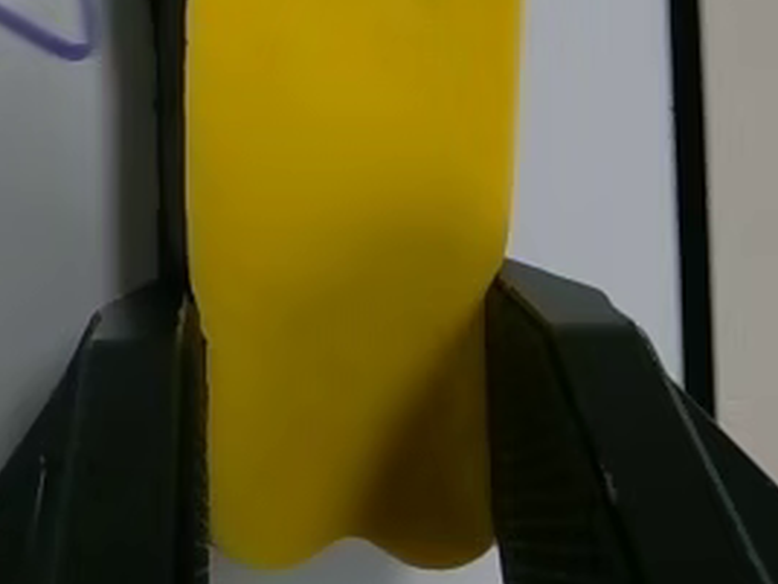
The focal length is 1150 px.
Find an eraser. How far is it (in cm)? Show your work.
Pixel: (344, 91)
Edge pixels: (178, 159), (515, 159)
Size in pixels = 515 - 178 = 337 px
Actual size ≈ 2.8 cm
Distance from the camera = focal length · actual size / size in pixels = 1150 · 2.8 / 337 = 9.6 cm
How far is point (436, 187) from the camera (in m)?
0.093
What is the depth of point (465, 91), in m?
0.093
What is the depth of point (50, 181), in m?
0.107
